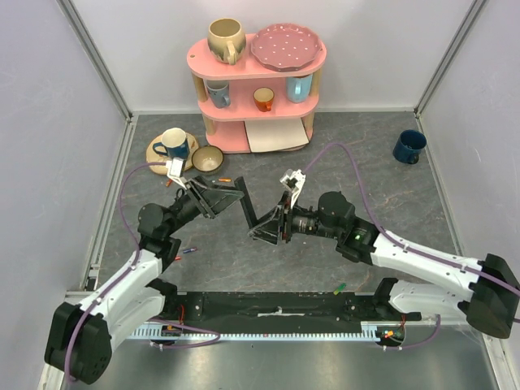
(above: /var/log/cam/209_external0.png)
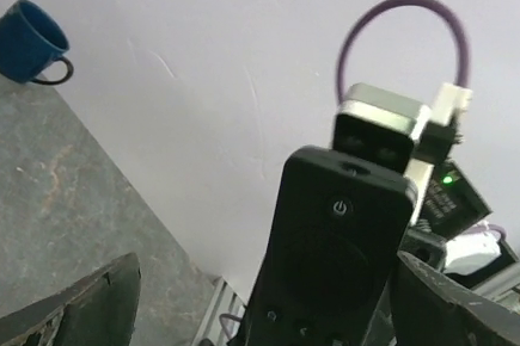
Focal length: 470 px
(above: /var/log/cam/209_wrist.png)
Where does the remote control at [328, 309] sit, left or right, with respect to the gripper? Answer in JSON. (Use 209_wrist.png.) {"result": "right"}
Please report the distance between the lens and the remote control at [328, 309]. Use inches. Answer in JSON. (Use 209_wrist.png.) {"result_in": 5.8}
